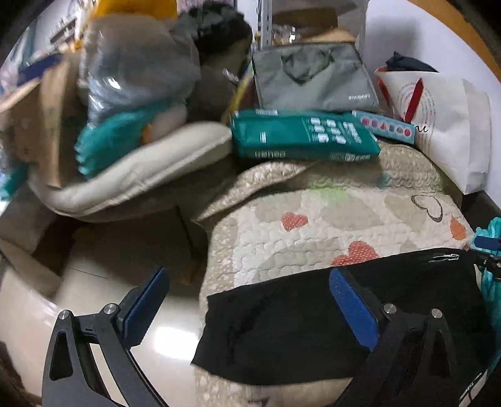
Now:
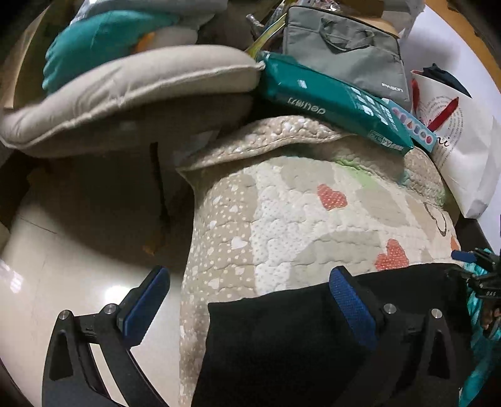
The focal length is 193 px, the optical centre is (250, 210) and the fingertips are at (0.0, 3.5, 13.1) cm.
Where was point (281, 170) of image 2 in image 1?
[256, 209]
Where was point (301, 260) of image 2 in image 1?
[263, 267]
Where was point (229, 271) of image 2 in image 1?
[221, 278]
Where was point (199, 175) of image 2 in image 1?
[208, 221]
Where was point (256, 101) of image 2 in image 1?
[235, 158]
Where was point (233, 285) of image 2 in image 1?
[222, 286]
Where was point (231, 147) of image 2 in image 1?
[219, 201]
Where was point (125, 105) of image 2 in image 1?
[146, 189]
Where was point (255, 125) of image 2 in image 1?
[236, 179]
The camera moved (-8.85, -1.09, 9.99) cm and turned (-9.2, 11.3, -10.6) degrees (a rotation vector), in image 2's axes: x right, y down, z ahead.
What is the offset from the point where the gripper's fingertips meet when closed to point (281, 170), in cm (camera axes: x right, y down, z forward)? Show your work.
In image 1: (256, 209)
Lens distortion: small
Corrected for the turn = (256, 209) rotated by (9.2, -11.3, 10.6) degrees = (221, 175)
Shift in x = 221 - 281 = -60 px
Pixels from centre = 221 - 250 = -29 px
Depth = (focal length * move right - pixels from centre * move ahead) / shift = (193 * (-8.85) - (-29) * 9.99) / (-60) = (-1708.05 - (-289.71)) / (-60) = -1418.34 / (-60) = 23.6 cm
Right of the camera ~ 4.0 cm
Down from the camera ~ -5.0 cm
From the fingertips = (right, down, depth) - fingertips = (4.0, -5.0, 23.6) - (0.0, 3.5, 13.1) = (4.0, -8.5, 10.5) cm
Would the fingertips close on that exact spot? no
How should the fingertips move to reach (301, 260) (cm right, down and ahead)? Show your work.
In image 1: (263, 267)
Lens distortion: small
Corrected for the turn = (263, 267) rotated by (9.2, -11.3, 10.6) degrees = (217, 233)
Shift in x = 217 - 301 = -84 px
Pixels from centre = 217 - 250 = -33 px
Depth = (focal length * move right - pixels from centre * move ahead) / shift = (193 * (-8.85) - (-33) * 9.99) / (-84) = (-1708.05 - (-329.67)) / (-84) = -1378.38 / (-84) = 16.4 cm
Right of the camera ~ 4.6 cm
Down from the camera ~ 4.5 cm
From the fingertips = (right, down, depth) - fingertips = (4.6, 4.5, 16.4) - (0.0, 3.5, 13.1) = (4.6, 1.0, 3.3) cm
Would the fingertips close on that exact spot? no
